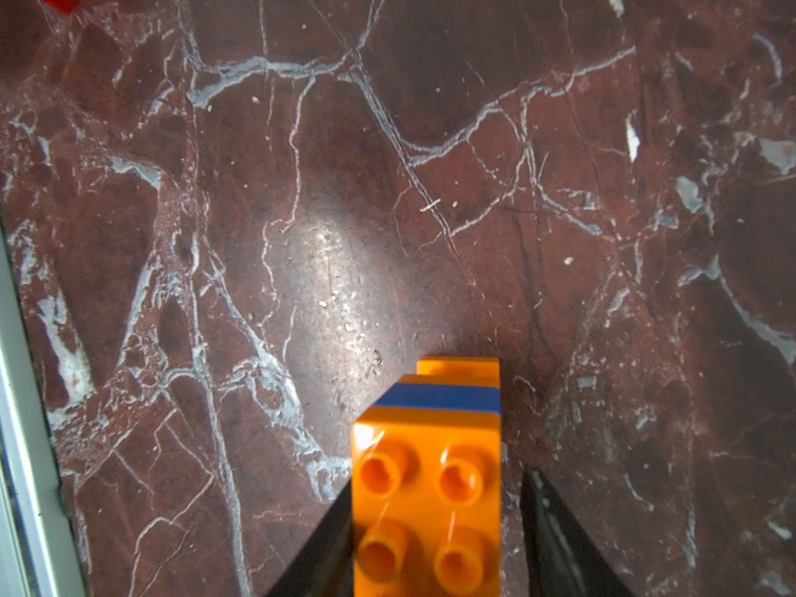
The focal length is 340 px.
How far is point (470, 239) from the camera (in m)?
0.136
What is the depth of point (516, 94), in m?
0.132
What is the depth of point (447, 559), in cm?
6.9
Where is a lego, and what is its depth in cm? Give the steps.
Location: (425, 438)
Edges: (352, 477), (500, 477)
Size in pixels = 500 − 352 = 148 px
Physical size ≈ 3.1 cm
Depth = focal length × physical size / size in pixels = 340 × 3.1 / 148 = 7.1 cm
